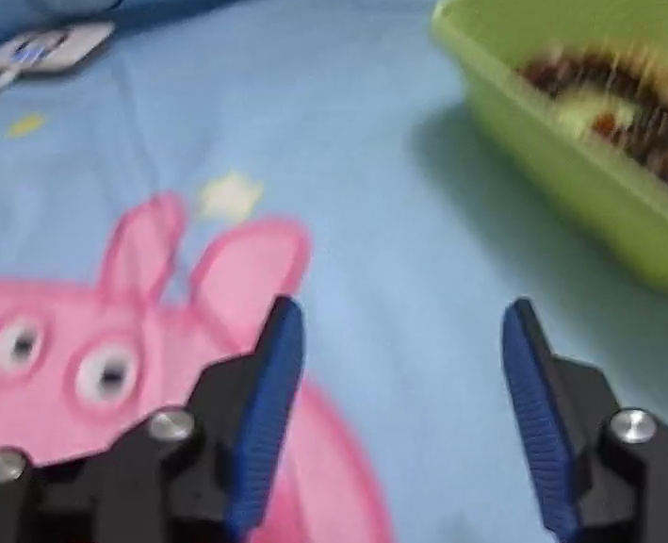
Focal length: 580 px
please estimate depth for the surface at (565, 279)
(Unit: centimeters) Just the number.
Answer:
19.1
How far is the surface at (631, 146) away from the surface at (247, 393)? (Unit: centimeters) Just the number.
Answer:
17.8
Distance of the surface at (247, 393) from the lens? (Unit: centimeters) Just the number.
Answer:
9.2
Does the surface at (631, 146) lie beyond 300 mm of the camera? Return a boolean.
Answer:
false
